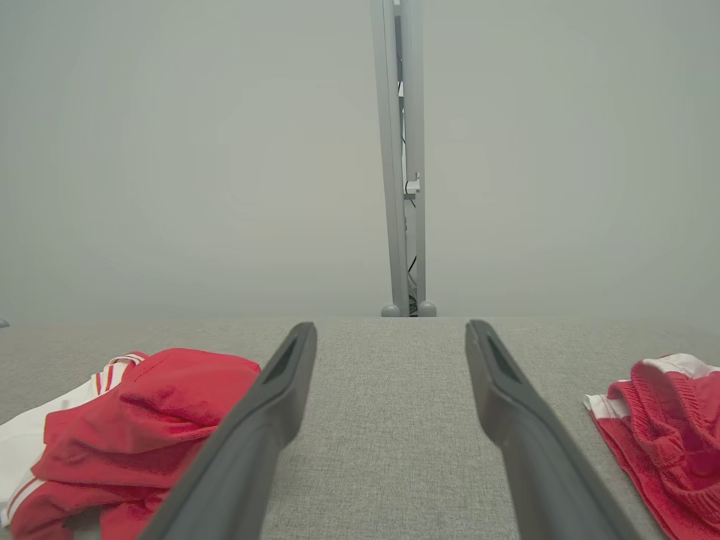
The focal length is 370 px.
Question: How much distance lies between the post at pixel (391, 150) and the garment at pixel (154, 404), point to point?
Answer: 57.5 cm.

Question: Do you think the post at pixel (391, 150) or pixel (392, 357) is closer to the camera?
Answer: Pixel (392, 357).

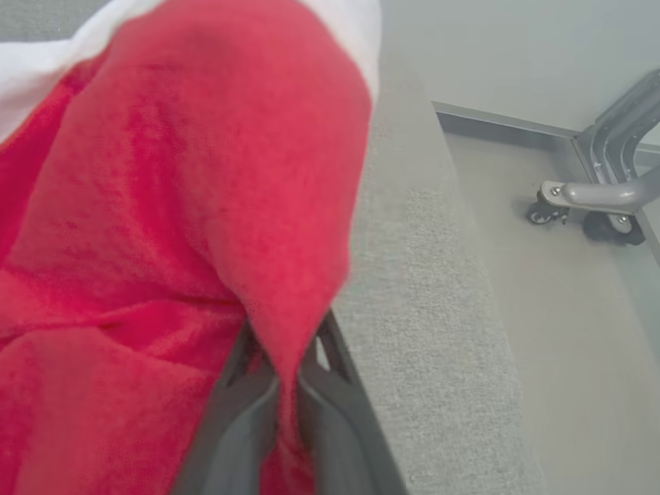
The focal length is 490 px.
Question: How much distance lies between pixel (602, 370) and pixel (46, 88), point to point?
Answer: 82.8 cm.

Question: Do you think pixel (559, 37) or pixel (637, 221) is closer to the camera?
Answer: Pixel (559, 37).

